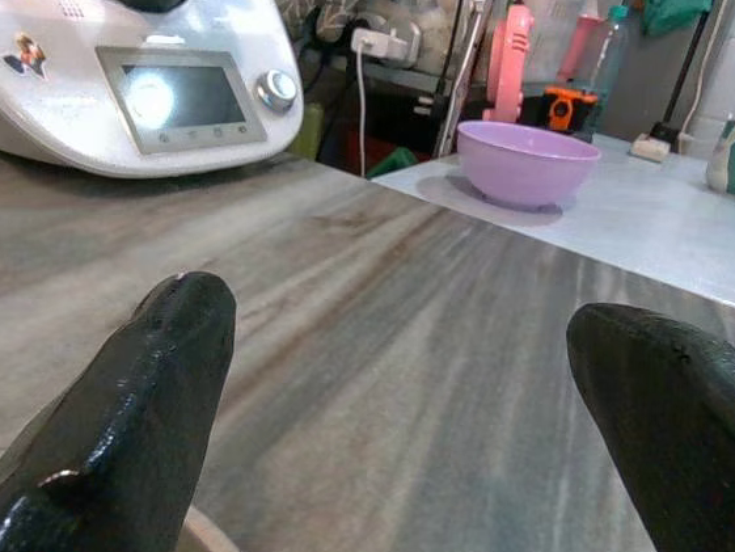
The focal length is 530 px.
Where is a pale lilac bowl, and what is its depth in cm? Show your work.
Location: (522, 165)
Endpoints: (460, 155), (587, 176)
Apparent size = √((587 − 460)² + (176 − 155)²) = 129 px
Real size ≈ 12.4 cm
Distance = focal length × real size ÷ apparent size = 530 × 12.4 ÷ 129 = 50.9 cm
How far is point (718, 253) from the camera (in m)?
0.508
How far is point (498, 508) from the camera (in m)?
0.189
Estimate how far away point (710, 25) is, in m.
1.133
